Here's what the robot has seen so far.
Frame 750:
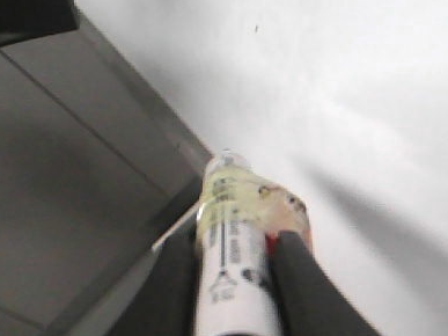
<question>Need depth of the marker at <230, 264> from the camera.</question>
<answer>10.4 cm</answer>
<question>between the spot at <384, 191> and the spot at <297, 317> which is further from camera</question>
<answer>The spot at <384, 191></answer>
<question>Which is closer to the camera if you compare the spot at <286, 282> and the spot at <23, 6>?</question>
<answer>The spot at <286, 282></answer>
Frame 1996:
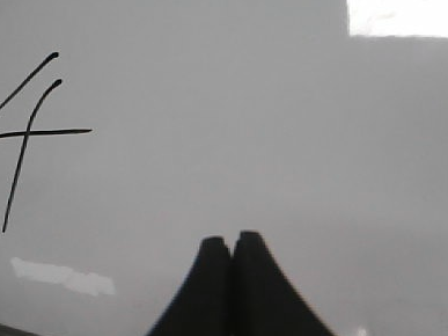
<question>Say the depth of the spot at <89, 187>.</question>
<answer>33.3 cm</answer>
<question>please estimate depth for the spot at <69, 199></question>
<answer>33.5 cm</answer>
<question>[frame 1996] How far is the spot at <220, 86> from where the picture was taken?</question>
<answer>31.8 cm</answer>
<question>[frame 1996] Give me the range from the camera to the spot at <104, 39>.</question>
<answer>35.3 cm</answer>
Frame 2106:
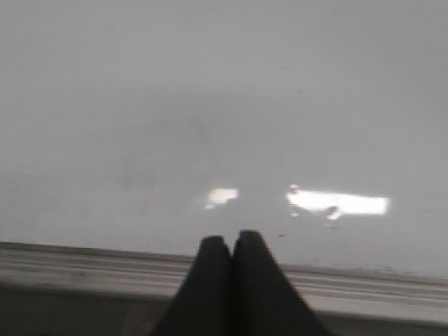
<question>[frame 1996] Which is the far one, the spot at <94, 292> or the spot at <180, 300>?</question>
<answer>The spot at <94, 292></answer>
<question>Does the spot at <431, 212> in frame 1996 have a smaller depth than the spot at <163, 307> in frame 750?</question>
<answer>No</answer>
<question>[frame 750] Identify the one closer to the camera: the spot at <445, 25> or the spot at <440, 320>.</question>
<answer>The spot at <445, 25></answer>
